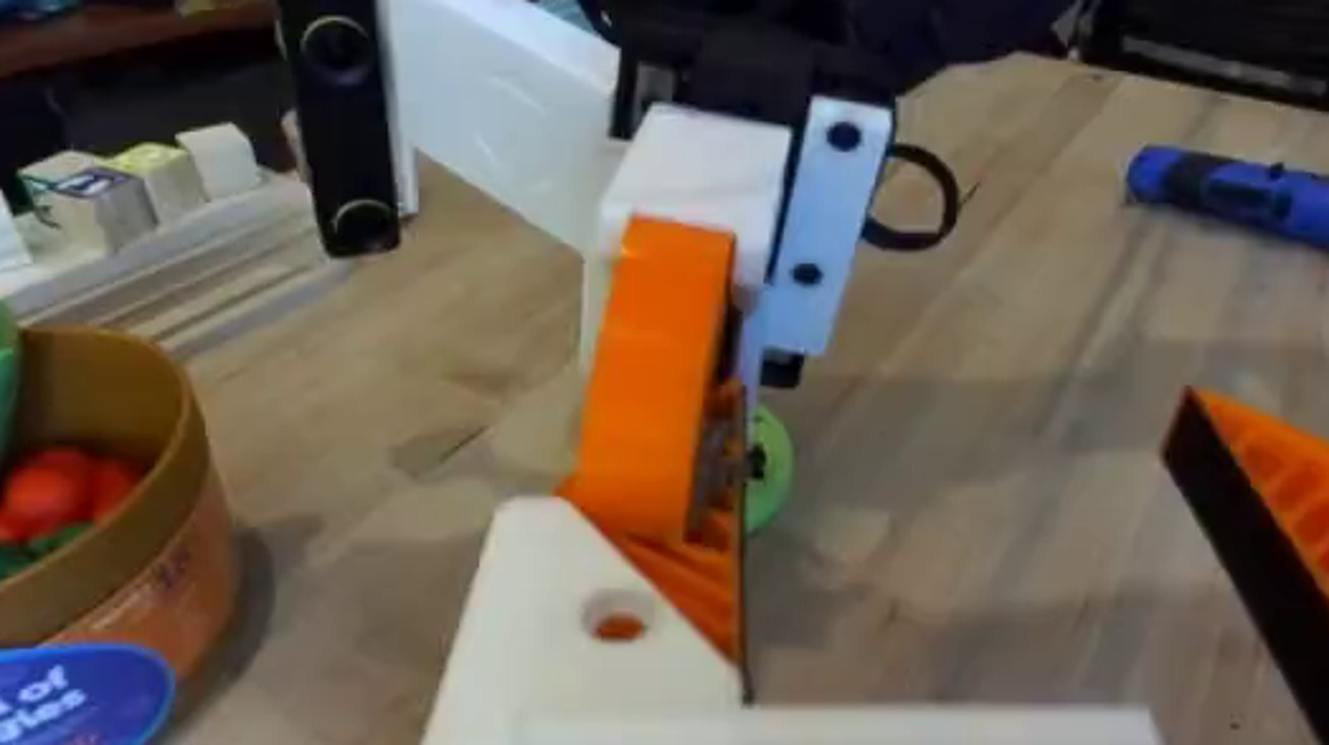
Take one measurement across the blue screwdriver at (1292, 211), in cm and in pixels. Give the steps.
Physical size ≈ 4.2 cm
Edges: (1288, 236), (1299, 172)
Apparent size = √((1299 - 1288)² + (236 - 172)²) = 65 px
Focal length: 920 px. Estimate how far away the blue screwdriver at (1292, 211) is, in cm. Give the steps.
Depth = focal length × physical size / apparent size = 920 × 4.2 / 65 = 59.4 cm
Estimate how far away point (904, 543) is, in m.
0.390
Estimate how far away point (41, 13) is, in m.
1.274
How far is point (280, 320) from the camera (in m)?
0.509
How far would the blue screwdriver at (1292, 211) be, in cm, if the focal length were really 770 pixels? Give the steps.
Depth = focal length × physical size / apparent size = 770 × 4.2 / 65 = 49.8 cm
